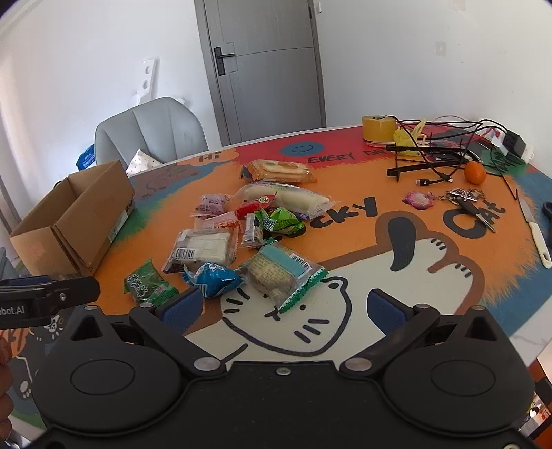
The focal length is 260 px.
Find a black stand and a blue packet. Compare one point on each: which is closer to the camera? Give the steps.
Black stand: pixel (435, 152), depth ≈ 46.3 cm
Blue packet: pixel (214, 279), depth ≈ 23.0 cm
Comparison: 23.0 < 46.3
Closer to the camera: blue packet
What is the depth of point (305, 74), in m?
1.80
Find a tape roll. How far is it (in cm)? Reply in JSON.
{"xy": [378, 127], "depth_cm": 52.3}
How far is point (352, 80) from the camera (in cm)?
137.1
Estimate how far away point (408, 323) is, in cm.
7.4
